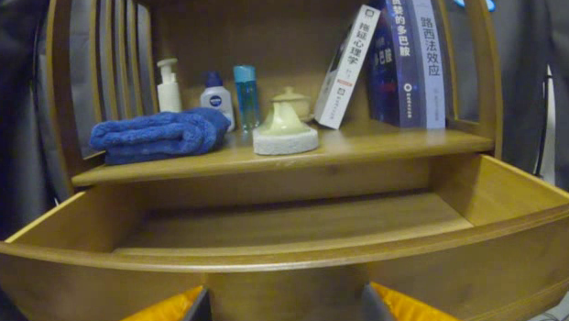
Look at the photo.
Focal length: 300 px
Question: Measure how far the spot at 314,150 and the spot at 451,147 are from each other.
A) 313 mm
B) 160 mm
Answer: B

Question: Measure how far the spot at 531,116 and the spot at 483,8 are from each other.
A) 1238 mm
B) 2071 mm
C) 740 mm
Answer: C

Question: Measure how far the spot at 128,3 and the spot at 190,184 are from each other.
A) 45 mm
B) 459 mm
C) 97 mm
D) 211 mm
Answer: B

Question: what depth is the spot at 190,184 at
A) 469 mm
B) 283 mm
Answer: A

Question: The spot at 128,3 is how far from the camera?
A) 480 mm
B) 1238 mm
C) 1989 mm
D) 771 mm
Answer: A

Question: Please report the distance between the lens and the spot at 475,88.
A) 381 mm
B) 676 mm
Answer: B

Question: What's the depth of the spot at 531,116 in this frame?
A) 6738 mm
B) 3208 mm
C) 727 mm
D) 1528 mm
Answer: C

